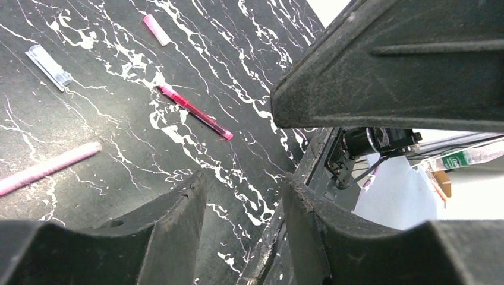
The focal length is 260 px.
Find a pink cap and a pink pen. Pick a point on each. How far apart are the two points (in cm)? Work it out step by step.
Pink cap: at (149, 21), depth: about 32.8 cm
Pink pen: at (169, 91), depth: about 31.5 cm
Difference in the image plane: about 9.9 cm
Depth difference = 32.8 - 31.5 = 1.3 cm
Total distance = sqrt(difference in the image plane^2 + depth difference^2) = sqrt(9.9^2 + 1.3^2) = 10.0 cm
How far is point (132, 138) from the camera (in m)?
0.278
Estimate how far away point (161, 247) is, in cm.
7.1
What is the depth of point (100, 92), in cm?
26.9
